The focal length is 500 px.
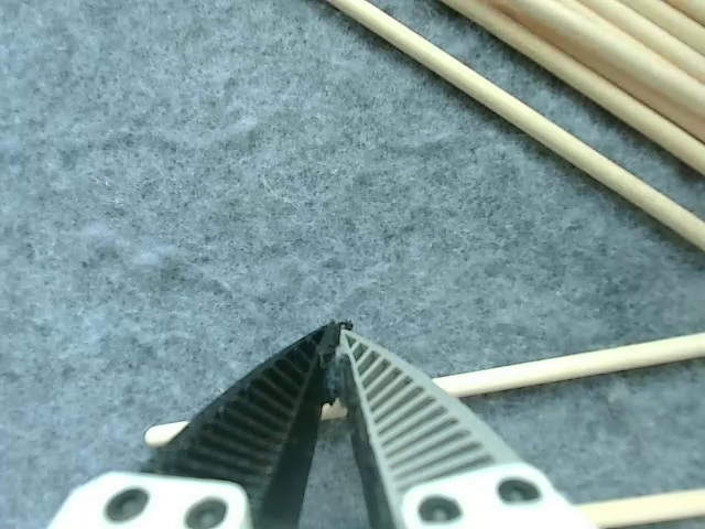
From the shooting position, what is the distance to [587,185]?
0.427 feet

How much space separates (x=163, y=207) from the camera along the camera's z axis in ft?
0.46

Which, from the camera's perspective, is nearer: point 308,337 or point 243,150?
point 308,337

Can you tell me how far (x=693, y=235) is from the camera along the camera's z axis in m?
0.12

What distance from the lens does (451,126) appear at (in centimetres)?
13.5

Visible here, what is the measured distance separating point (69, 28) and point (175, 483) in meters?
0.14

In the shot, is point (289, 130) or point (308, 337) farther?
point (289, 130)

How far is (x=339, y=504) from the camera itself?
0.13m

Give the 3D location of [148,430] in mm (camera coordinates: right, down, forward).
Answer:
(-56, 46, 136)

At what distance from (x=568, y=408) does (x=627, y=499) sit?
0.03m

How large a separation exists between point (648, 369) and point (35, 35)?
19.7cm

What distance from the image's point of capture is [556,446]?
125 mm

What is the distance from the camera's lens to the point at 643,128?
0.13 meters

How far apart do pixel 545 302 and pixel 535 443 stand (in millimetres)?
35

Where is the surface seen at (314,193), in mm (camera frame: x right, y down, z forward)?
(-11, -19, 137)

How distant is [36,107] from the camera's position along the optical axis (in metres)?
0.15

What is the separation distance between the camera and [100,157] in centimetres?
14.5

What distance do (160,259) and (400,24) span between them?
93mm

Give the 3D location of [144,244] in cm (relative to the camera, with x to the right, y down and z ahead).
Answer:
(-5.9, -0.5, 14.1)

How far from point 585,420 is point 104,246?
0.14 m
